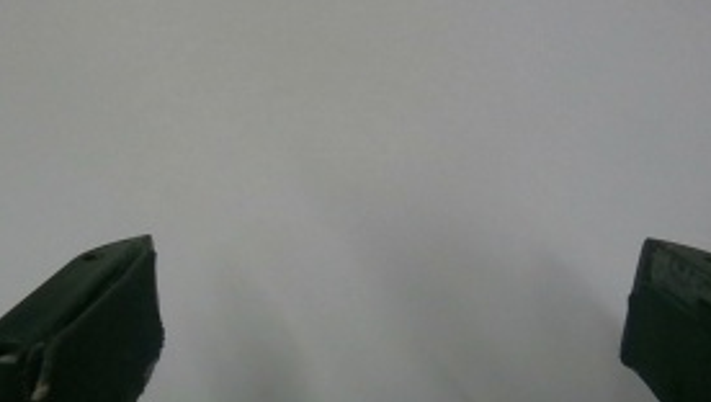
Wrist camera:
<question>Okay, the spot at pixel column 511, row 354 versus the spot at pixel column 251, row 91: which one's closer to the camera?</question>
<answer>spot at pixel column 511, row 354</answer>
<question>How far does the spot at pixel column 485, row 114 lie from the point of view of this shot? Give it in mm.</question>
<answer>194</answer>
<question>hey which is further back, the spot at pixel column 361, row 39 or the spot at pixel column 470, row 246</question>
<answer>spot at pixel column 361, row 39</answer>
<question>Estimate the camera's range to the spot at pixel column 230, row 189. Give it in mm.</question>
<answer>178</answer>
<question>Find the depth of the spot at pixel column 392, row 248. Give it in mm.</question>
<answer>162</answer>
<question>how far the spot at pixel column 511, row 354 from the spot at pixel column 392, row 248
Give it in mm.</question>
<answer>43</answer>
